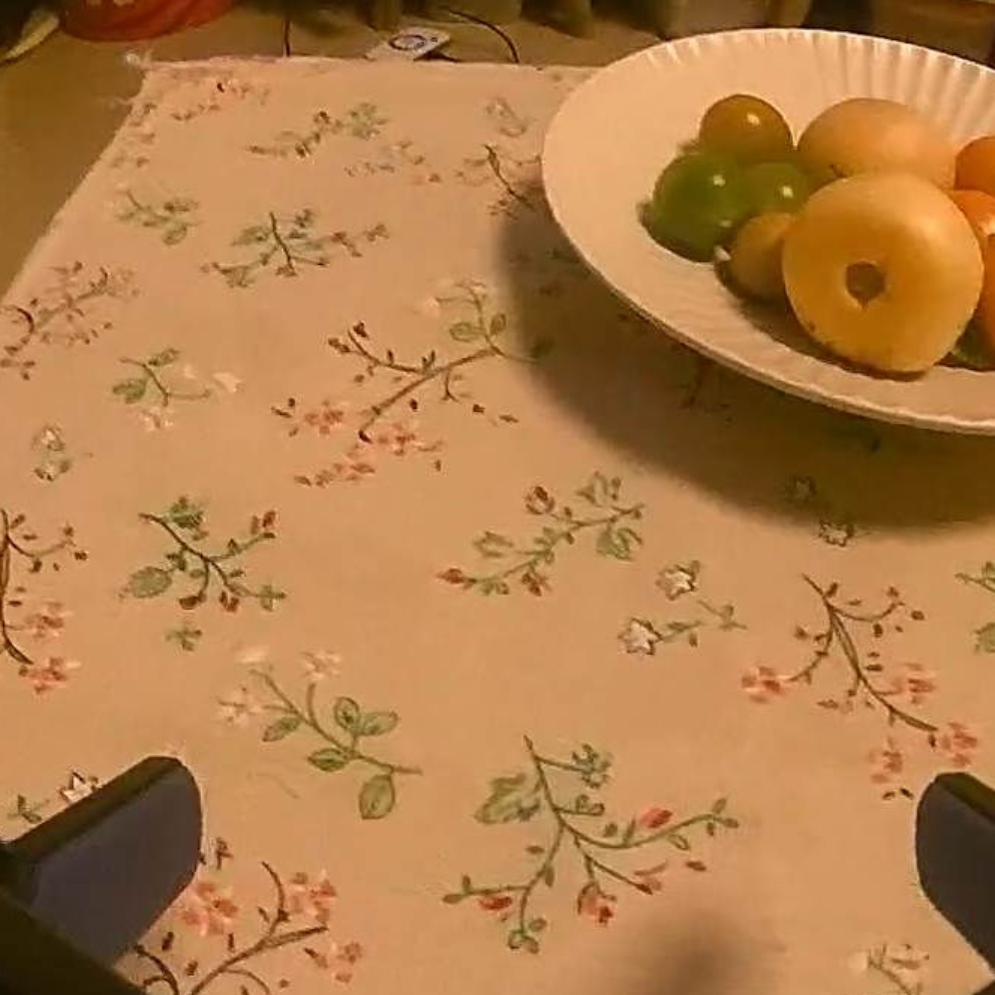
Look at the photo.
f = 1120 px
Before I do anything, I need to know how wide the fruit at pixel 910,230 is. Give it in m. Something like 0.051m.
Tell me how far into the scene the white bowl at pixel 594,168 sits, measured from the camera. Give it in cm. The white bowl at pixel 594,168 sits about 32.0cm away.
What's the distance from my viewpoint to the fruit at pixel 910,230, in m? It's about 0.255m away.
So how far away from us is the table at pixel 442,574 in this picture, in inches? Depth: 10.2in.
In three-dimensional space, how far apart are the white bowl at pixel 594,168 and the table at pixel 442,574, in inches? Somewhere around 5.4in.
